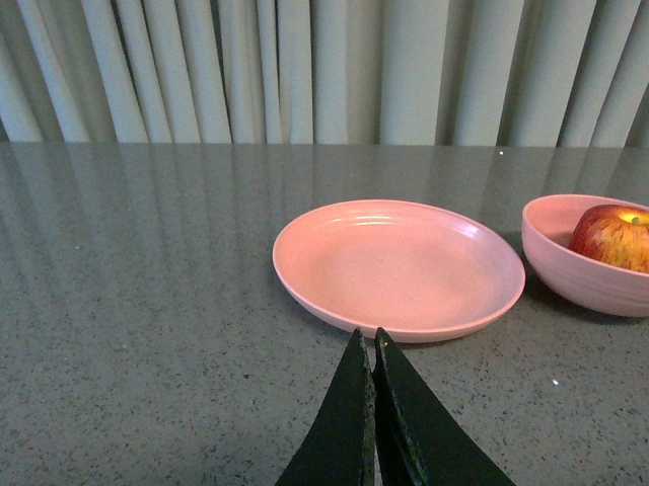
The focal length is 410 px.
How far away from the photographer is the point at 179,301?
1.012 ft

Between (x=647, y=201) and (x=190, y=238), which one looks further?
(x=647, y=201)

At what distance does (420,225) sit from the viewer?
0.392 meters

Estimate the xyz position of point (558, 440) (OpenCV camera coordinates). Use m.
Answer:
(0.121, 0.099, 0.208)

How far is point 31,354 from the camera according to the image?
0.847 feet

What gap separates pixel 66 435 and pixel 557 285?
0.323 metres

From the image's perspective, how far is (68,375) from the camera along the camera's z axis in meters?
0.244

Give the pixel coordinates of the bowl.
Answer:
(588, 265)

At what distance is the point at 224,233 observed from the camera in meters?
0.407

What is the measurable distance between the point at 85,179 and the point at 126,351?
37.7 cm

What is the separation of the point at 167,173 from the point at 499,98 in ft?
1.742

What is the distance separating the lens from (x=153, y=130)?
678 millimetres

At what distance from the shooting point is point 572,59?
0.609 metres

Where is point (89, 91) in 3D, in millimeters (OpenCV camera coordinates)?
(-392, -264, 671)

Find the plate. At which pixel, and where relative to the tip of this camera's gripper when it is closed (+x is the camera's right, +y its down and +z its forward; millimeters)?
[399,267], offset (54, -6, 241)

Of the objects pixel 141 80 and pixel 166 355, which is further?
pixel 141 80

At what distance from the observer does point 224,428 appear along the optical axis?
0.212 metres

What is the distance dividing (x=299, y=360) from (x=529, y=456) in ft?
0.440

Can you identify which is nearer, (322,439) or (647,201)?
(322,439)
